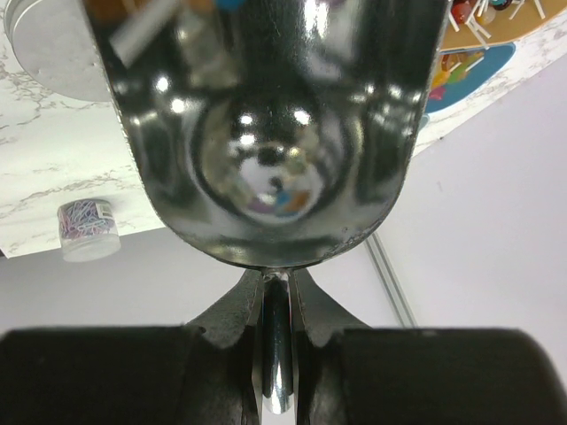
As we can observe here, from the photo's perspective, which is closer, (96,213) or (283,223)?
(283,223)

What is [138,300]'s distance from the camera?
573mm

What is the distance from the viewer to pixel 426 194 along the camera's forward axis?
2.335ft

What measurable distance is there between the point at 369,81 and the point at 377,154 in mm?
17

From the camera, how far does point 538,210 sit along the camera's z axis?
550 millimetres

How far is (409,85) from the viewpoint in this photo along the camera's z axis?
70mm

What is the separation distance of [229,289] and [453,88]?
0.483 m

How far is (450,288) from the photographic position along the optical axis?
27.63 inches

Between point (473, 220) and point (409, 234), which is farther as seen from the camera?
point (409, 234)

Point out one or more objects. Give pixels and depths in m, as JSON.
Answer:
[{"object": "shiny metal scoop", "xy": [266, 133], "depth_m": 0.074}]

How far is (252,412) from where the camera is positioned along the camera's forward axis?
6.9 cm

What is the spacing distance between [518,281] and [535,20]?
45.6 centimetres

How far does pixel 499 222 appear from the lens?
602mm

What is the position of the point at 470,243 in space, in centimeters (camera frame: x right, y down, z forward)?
(35.8, 5.6, 65.2)

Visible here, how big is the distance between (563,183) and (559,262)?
0.407ft

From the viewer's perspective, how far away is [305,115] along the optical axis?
72 mm

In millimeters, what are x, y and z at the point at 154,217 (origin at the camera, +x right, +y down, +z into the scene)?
(-187, 6, 507)

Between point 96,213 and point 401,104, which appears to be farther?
point 96,213
